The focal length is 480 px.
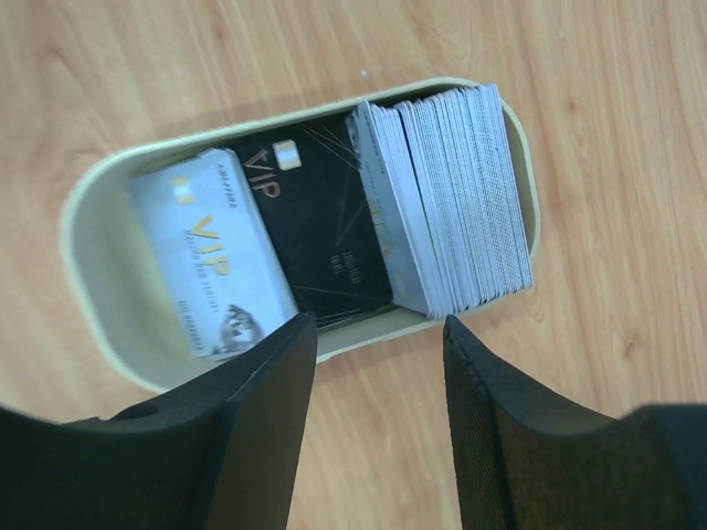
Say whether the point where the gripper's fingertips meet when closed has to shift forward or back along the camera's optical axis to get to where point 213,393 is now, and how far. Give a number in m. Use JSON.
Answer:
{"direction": "back", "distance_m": 0.062}

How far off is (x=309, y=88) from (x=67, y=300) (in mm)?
148

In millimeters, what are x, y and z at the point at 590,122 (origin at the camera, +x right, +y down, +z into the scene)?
(130, -78, 248)

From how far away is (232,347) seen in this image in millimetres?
217

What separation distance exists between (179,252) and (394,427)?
0.147 meters

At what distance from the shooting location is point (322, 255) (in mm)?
210

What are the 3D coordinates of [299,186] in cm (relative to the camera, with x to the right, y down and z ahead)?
(-2.2, -3.3, 20.4)

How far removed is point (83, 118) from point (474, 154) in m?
0.168

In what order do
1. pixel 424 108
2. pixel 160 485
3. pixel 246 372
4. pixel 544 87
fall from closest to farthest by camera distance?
pixel 160 485 < pixel 246 372 < pixel 424 108 < pixel 544 87

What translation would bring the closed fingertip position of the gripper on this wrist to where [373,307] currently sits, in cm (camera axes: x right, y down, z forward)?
(0.3, 0.1, 7.0)

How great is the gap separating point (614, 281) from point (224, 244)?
0.219 meters

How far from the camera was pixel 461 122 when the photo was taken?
0.592 ft

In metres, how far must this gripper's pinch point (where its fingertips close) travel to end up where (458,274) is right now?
0.057

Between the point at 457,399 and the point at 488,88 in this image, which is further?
the point at 488,88

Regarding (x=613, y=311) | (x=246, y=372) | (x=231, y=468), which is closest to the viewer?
(x=231, y=468)

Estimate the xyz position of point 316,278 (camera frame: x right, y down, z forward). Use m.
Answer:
(-0.016, 0.006, 0.211)

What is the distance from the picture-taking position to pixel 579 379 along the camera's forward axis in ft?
0.908

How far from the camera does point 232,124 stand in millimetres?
224

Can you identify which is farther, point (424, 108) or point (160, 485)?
point (424, 108)

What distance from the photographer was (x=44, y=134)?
0.702 feet

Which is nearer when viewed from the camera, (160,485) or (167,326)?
(160,485)

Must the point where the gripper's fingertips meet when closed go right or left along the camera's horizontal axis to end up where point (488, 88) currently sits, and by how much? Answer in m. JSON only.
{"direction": "right", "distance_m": 0.045}

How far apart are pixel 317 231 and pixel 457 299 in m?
0.067

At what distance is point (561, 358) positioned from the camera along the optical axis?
0.893 feet

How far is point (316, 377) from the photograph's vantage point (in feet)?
0.827

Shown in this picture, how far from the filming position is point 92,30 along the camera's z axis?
0.687 ft

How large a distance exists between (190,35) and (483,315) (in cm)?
19.8
